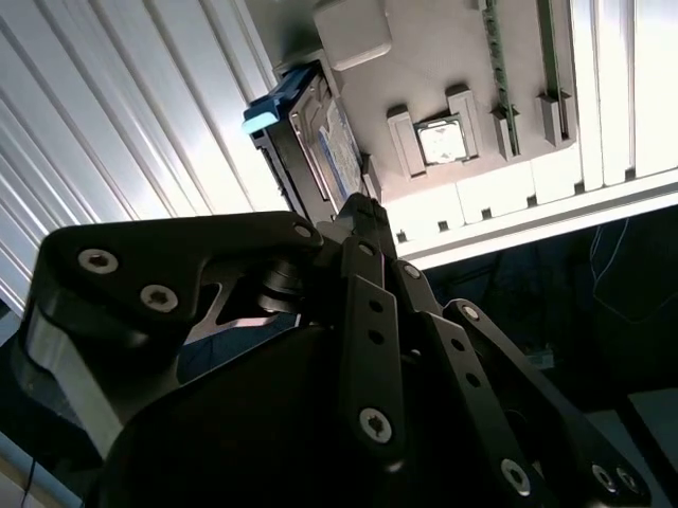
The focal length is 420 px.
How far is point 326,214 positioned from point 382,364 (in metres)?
0.144

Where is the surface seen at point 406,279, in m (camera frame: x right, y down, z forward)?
(0.019, 0.008, 0.119)

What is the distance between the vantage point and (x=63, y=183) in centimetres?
39.1

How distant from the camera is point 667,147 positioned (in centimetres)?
33.8

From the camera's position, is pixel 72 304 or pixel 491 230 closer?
pixel 72 304

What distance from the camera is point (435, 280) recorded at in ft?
4.552

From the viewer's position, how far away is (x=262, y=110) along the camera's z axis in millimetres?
184

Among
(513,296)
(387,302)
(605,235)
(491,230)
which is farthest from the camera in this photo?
(513,296)

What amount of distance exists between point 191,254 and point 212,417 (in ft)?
0.120

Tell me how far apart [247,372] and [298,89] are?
0.570 ft

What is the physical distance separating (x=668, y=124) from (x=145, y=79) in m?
0.419

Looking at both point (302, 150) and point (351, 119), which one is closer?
point (302, 150)

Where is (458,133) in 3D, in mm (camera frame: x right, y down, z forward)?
(93, -91, 324)

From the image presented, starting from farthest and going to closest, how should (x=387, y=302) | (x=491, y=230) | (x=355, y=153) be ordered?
(x=491, y=230)
(x=355, y=153)
(x=387, y=302)

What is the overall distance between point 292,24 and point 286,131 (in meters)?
0.155

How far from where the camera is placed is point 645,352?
5.000ft

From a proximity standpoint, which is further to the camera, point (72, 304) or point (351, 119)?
point (351, 119)

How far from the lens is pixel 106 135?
14.32 inches

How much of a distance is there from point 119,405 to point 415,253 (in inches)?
14.20

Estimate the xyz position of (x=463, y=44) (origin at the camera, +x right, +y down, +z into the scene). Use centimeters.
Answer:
(9.1, -15.0, 30.1)

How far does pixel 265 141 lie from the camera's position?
0.198 m

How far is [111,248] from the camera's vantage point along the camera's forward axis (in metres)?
0.079

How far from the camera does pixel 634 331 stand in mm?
1474
